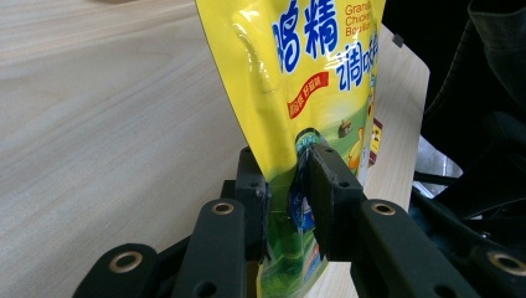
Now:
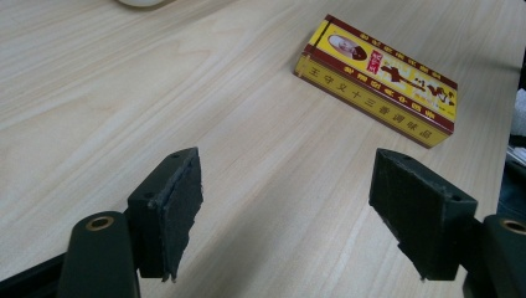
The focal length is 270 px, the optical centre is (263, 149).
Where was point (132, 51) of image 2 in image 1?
[88, 40]
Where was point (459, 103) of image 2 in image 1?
[381, 138]
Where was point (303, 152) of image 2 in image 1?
hidden
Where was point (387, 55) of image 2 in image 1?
hidden
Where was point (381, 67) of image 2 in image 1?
hidden
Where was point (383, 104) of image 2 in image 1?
hidden
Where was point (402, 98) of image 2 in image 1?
hidden
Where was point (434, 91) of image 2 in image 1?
hidden
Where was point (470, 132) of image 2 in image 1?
[389, 159]
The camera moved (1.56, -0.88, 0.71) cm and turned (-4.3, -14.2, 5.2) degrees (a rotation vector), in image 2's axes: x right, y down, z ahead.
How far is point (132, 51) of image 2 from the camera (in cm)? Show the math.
Match in image 1: (88, 40)
Lens distortion: small
Corrected for the turn = (88, 40) rotated by (4.3, 14.2, -5.2) degrees = (159, 43)
Disparity in x = 159 - 132 = 27 px
Pixels from centre = 159 - 263 = -104 px
Depth = (focal length * move right - pixels from centre * move ahead) / disparity = (270 * 1.56 - (-104) * 0.71) / 27 = (421.2 - (-73.84)) / 27 = 495.04 / 27 = 18.3 cm
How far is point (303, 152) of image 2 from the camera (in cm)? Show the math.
Match in image 1: hidden, so can't triangulate
Estimated depth ≈ 17.6 cm
